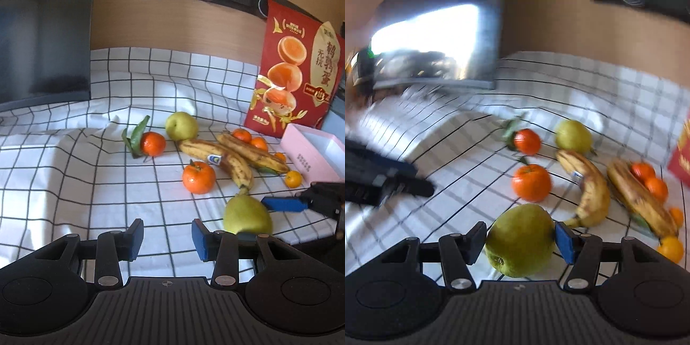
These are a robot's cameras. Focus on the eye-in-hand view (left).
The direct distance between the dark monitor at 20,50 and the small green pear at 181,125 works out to 0.329 meters.
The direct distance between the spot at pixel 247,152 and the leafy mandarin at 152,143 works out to 0.170 meters.
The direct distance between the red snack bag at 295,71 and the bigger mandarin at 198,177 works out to 0.361 meters.
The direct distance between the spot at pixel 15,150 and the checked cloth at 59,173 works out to 0.098 meters.
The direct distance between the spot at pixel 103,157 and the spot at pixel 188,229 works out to 0.185 meters.
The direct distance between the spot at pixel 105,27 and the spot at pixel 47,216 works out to 0.391 meters.
